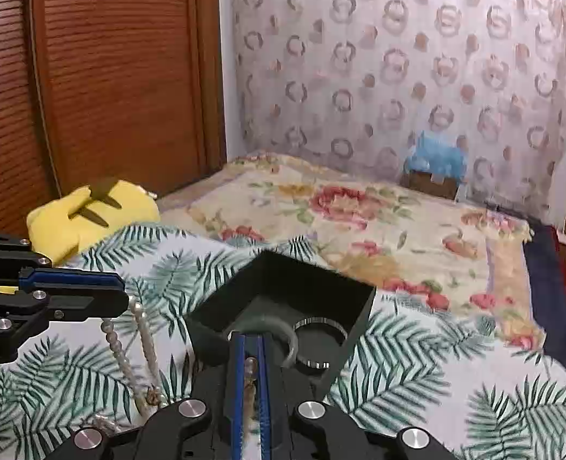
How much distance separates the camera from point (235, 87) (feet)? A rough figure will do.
7 ft
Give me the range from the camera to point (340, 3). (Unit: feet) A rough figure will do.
6 ft
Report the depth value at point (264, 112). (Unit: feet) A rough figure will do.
7 ft
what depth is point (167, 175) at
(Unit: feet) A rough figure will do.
4 ft
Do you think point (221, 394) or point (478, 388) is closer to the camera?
point (221, 394)
